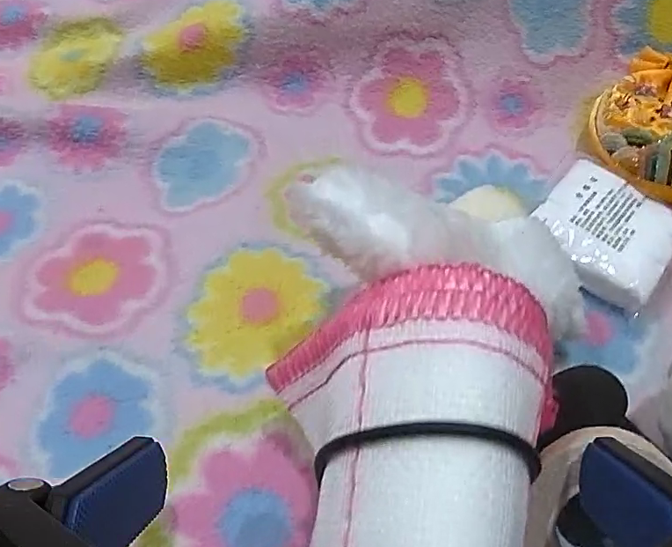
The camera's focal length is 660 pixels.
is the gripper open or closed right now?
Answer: It's open, with the two jaws well apart at the bottom corners.
Depth comparison between the rolled white sock at <413, 475> and the surface at <563, 7>: which is farther?
Answer: The surface at <563, 7>
Is the surface at <111, 284> or the surface at <559, 473> the nearer one?
Answer: The surface at <559, 473>
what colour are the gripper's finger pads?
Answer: The pads are dark blue.
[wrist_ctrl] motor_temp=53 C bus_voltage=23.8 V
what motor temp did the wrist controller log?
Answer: It logged a motor temp of 53 C.
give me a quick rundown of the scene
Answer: A flowery pink blanket covers the surface, with a white knit tube with a pink edge and a dark band lying in front and something white and fluffy just beyond it. On the right there's a white plastic-wrapped packet with printed text and an orange basket-like item holding small things. Two gripper jaws show at the bottom corners.
